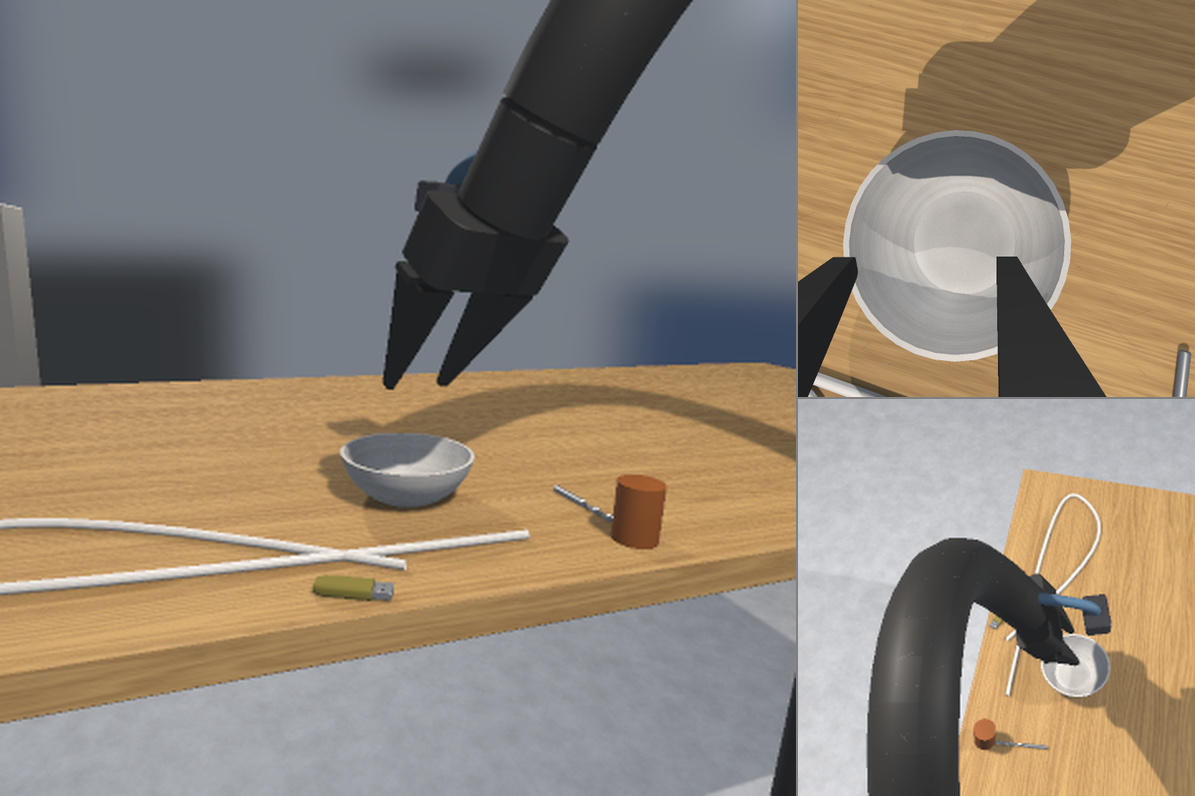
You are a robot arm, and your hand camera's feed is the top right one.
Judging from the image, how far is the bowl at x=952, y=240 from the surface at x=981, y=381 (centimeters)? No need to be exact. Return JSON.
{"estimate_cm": 8}
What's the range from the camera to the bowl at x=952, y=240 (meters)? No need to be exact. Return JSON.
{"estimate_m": 0.22}
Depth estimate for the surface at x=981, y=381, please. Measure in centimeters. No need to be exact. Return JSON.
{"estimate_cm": 22}
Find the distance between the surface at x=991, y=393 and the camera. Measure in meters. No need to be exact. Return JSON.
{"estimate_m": 0.22}
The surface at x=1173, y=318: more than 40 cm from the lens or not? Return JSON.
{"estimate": false}
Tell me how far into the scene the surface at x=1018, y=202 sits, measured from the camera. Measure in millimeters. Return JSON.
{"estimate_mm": 216}
